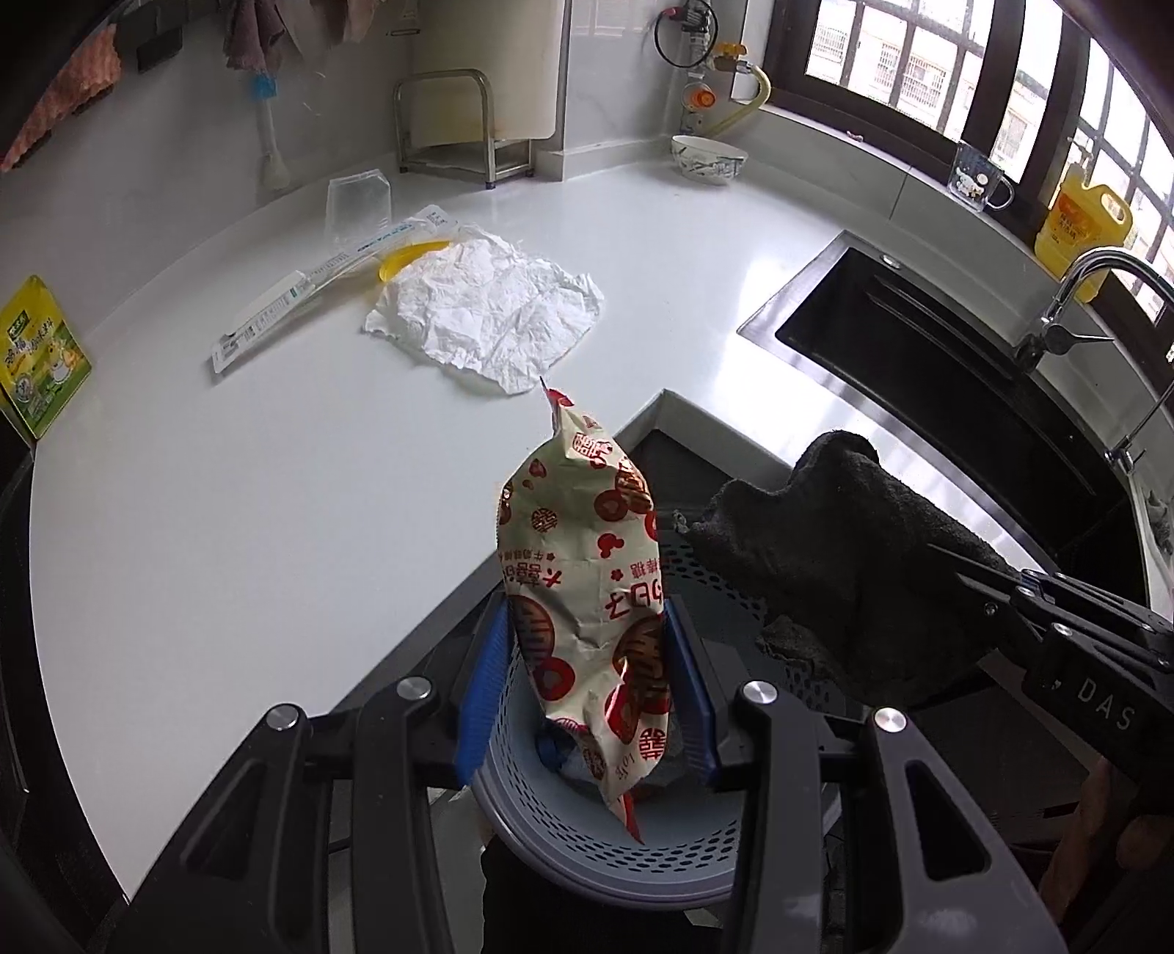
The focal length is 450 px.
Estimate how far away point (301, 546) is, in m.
0.195
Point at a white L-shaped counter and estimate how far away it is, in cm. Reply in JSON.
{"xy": [243, 514], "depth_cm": 20.1}
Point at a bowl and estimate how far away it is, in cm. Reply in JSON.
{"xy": [709, 158], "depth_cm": 48.4}
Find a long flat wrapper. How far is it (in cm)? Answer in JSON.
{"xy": [323, 271], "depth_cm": 27.7}
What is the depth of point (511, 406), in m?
0.254
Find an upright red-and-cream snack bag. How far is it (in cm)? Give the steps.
Position in the image: (588, 580)
Edge pixels: (513, 620), (663, 605)
Span in pixels = sqrt((663 - 513)^2 + (620 - 605)^2) = 151 px
Real span: about 3.9 cm
Distance from the camera = focal length * real span / span in pixels = 450 * 3.9 / 151 = 11.6 cm
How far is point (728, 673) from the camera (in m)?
0.085
